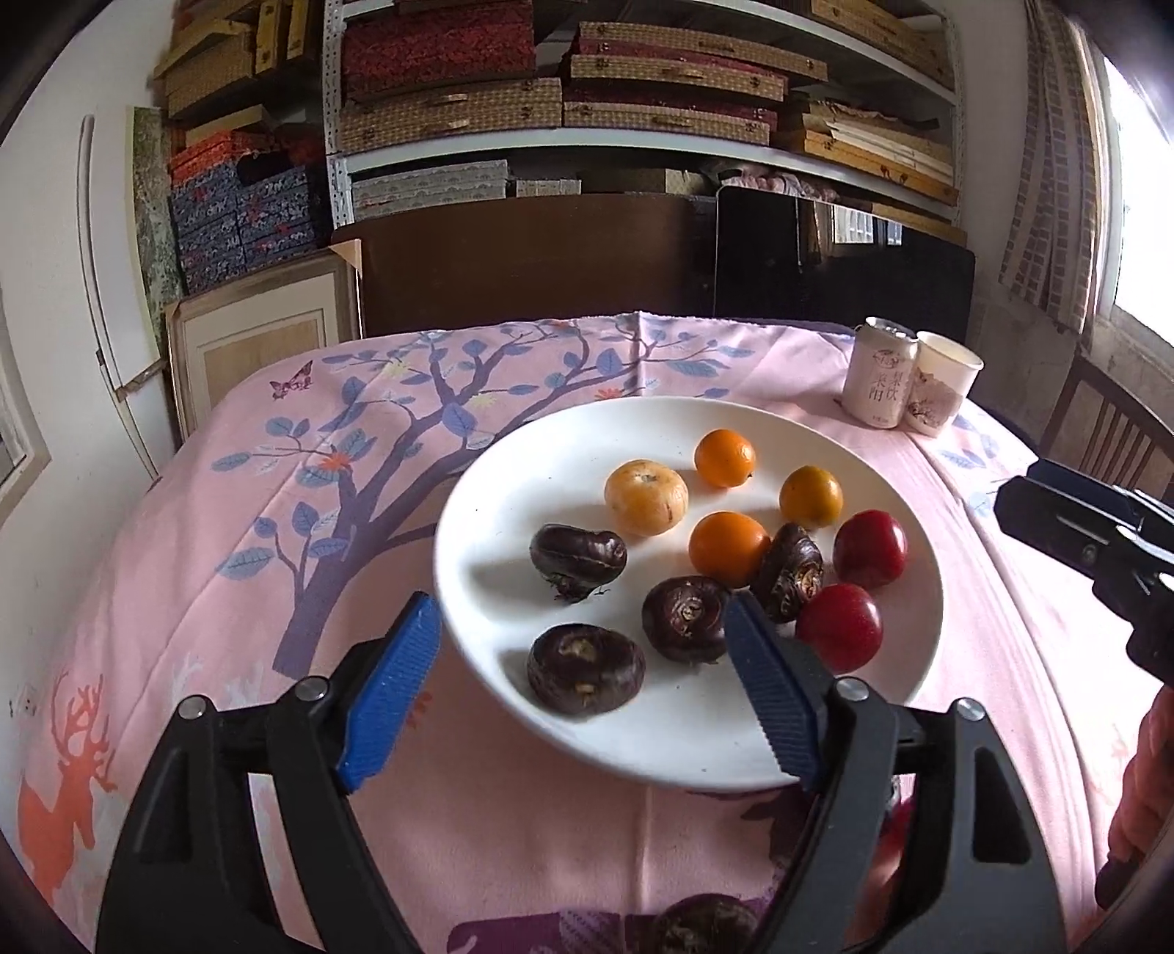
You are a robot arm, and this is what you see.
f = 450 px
The estimated depth of the yellow fruit at x=646, y=494 from the camera is 8.7 in.
The distance between the lens and the paper cup is 11.4 in.
Measured from the camera, the closer of the small red tomato at x=870, y=551 and the white plate is the white plate.
The true width of the yellow fruit at x=646, y=494 is 1.6 in.
